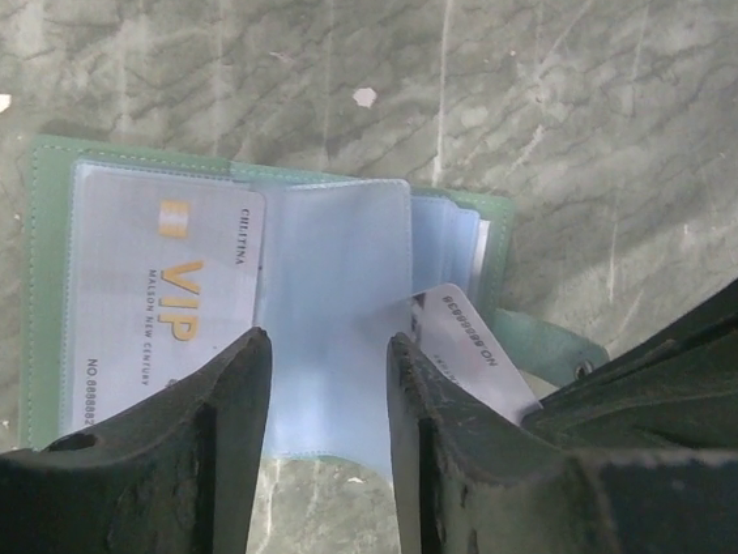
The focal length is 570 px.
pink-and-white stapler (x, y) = no pink-and-white stapler visible
card holder position in the image = [48, 284]
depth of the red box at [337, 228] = not in this picture
